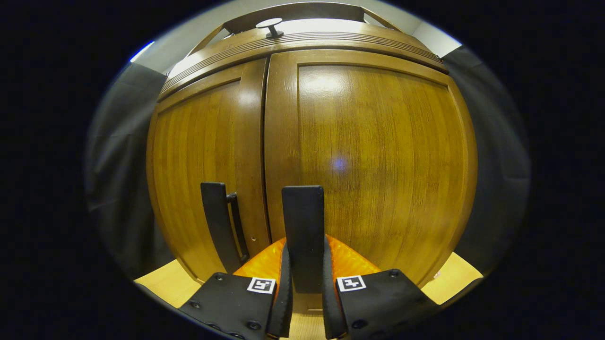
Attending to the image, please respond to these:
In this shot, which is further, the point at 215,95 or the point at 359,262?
the point at 215,95

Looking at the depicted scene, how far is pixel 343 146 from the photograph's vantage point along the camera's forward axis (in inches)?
5.79

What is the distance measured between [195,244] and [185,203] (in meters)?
0.091

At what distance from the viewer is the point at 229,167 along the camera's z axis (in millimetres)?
168

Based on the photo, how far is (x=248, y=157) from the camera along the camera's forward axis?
0.475 feet

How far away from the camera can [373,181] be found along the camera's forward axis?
14.7 centimetres

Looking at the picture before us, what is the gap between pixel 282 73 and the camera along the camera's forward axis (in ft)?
0.440

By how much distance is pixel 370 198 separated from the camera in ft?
0.489

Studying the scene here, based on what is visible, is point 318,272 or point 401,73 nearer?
point 318,272

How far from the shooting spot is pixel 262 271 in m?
0.078

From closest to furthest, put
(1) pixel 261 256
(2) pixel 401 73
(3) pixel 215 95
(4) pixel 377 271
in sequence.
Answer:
(4) pixel 377 271
(1) pixel 261 256
(2) pixel 401 73
(3) pixel 215 95

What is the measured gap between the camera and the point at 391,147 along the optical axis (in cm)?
14.1

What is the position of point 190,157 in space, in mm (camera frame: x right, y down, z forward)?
(-164, -27, 175)

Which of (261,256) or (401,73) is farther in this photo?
(401,73)

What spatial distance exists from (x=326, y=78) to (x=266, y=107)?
0.077m

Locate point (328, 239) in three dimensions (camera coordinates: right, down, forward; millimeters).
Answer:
(22, 69, 126)

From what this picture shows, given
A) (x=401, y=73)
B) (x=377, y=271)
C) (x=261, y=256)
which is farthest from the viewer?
(x=401, y=73)

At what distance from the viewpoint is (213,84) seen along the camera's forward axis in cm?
15.7

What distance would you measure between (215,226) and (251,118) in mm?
133

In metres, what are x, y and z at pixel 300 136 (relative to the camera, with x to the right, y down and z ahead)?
(-0.003, -0.043, 0.149)

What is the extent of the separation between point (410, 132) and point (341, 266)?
0.167 metres

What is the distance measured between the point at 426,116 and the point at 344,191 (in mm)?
152

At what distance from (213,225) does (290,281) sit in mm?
107
